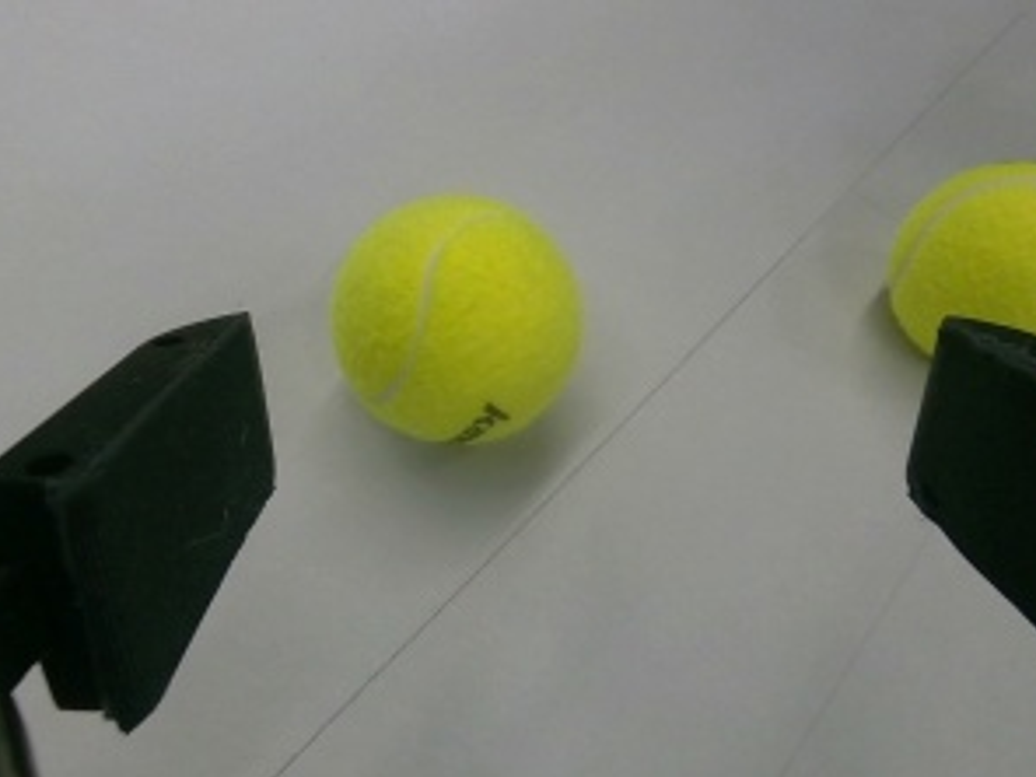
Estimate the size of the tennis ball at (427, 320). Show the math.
Actual span: about 6.1 cm
Edges: (334, 320), (579, 320)
Span in the image = 579 - 334 = 245 px
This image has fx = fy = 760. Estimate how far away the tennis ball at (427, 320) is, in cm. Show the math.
Depth = focal length * actual span / span in the image = 760 * 6.1 / 245 = 18.9 cm
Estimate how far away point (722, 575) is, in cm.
21.6
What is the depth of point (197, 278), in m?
0.241
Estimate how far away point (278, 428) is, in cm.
21.9
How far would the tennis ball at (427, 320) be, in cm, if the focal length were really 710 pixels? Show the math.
Depth = focal length * actual span / span in the image = 710 * 6.1 / 245 = 17.7 cm
